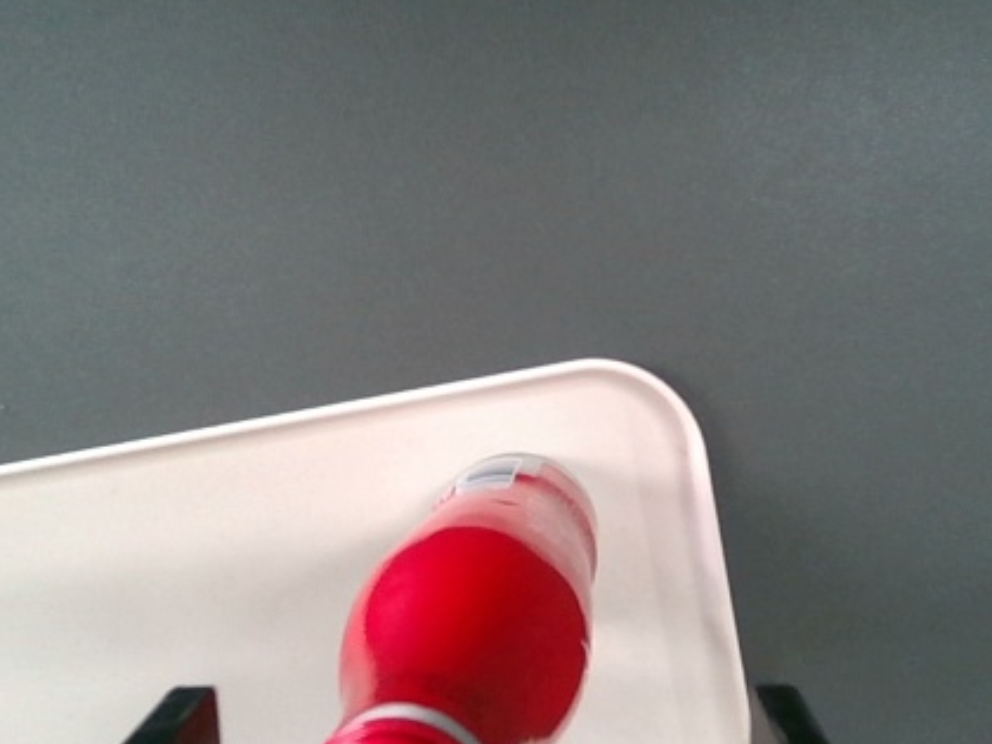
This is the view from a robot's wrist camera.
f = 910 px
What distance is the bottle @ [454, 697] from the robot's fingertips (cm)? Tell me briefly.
Straight-line range from the fingertips to the bottle @ [454, 697]: 1.1 centimeters.
